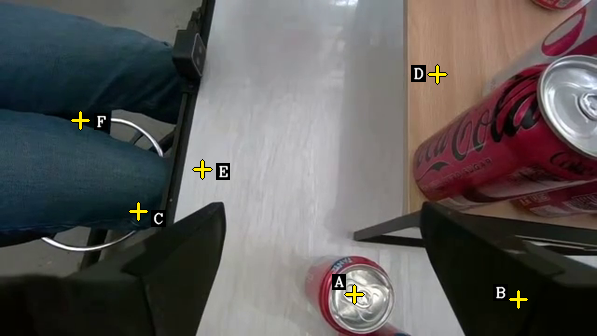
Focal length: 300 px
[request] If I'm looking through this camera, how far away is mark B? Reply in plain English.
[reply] About 65 mm from the camera.
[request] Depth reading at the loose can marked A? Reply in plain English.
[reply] It's 242 mm away.
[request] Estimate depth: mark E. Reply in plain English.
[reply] The depth is 382 mm.
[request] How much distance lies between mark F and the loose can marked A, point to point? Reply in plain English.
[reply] approx 586 mm
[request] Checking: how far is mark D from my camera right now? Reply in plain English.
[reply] It's about 276 mm away.
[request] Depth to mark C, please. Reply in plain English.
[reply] It's roughly 515 mm from the lens.
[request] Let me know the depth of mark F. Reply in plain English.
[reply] 561 mm from the camera.
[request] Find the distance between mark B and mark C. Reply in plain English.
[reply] My estimate is 553 mm.
